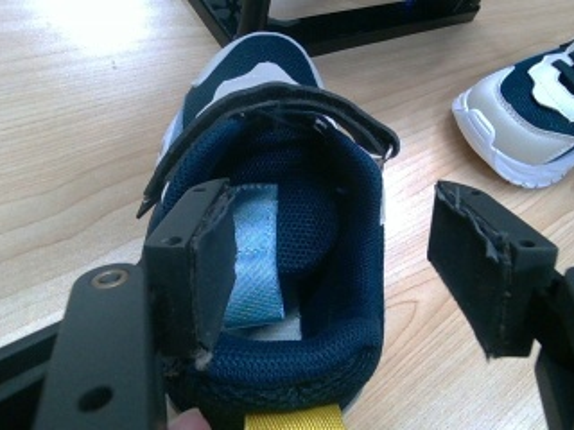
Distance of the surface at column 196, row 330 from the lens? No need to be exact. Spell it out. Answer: eight centimetres
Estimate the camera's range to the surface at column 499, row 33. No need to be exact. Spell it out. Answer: thirty-seven centimetres
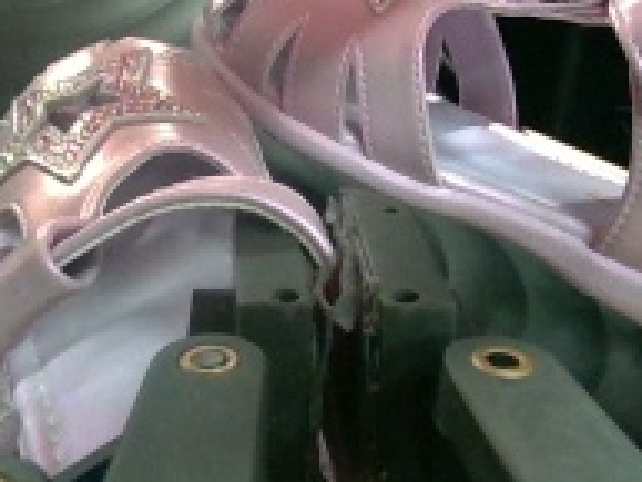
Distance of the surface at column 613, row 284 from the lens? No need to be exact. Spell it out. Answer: fifteen centimetres
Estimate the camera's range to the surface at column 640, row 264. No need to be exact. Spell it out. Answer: fifteen centimetres
